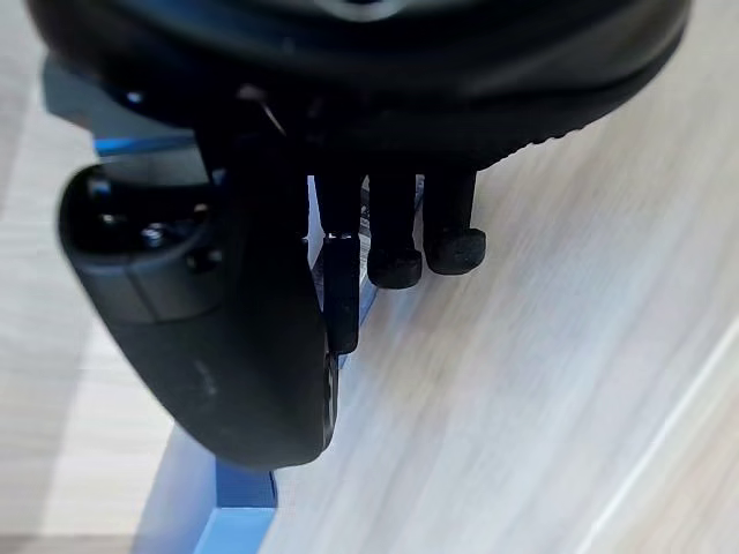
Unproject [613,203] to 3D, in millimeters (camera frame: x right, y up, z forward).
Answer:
(69, 22, 101)

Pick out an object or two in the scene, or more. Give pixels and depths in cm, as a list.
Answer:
- shelf board [520,404]: 11.4 cm

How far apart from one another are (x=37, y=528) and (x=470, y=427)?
0.521 metres

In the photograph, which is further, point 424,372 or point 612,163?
point 424,372

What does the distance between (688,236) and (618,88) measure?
0.063m

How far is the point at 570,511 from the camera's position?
104 mm

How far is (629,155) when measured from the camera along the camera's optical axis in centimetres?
9.9

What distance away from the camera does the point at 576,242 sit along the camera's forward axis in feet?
0.349

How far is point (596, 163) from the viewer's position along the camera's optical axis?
0.104 meters

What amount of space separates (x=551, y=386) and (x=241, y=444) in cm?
9.0

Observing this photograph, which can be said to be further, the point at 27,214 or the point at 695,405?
the point at 27,214

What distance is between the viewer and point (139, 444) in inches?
14.76

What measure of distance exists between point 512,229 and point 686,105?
53 millimetres

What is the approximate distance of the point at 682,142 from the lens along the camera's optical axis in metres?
0.092

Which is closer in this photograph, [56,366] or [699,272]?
[699,272]

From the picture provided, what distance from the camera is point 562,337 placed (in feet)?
0.353

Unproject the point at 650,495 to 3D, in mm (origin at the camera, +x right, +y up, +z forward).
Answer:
(74, -58, 93)

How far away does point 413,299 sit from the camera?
141 millimetres
